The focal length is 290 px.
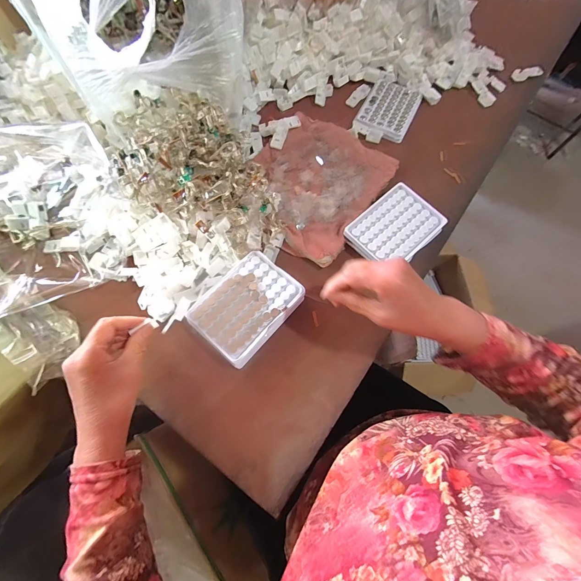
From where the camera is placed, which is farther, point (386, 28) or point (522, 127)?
point (522, 127)

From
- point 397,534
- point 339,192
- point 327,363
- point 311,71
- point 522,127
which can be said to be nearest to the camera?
point 397,534

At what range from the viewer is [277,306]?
372 millimetres

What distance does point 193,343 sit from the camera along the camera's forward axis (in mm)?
381

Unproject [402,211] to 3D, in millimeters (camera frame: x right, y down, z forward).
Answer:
(169, -119, 447)

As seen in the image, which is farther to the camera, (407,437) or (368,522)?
(407,437)

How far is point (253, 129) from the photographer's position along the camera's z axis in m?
0.524

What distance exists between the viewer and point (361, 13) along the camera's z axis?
0.538m

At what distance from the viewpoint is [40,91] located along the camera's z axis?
0.448 meters

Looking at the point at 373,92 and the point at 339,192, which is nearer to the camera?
the point at 339,192

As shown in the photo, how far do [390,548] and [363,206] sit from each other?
0.402 meters

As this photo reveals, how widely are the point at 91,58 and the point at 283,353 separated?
0.411 metres

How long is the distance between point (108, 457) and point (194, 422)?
103 millimetres

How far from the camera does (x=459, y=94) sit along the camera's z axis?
0.562 meters

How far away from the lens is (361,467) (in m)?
0.301

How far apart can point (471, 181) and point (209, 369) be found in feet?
1.638

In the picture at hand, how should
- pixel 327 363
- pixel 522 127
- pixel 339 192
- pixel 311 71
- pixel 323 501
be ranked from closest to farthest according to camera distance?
pixel 323 501
pixel 327 363
pixel 339 192
pixel 311 71
pixel 522 127

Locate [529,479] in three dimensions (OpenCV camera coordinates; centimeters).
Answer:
(17.0, 13.5, 21.0)

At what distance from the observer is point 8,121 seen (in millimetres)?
444

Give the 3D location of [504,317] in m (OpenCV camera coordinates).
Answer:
(1.052, 0.133, 1.459)

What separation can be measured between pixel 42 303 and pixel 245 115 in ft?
1.426

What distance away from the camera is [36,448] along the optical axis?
40.4 centimetres

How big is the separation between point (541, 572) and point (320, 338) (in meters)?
0.267
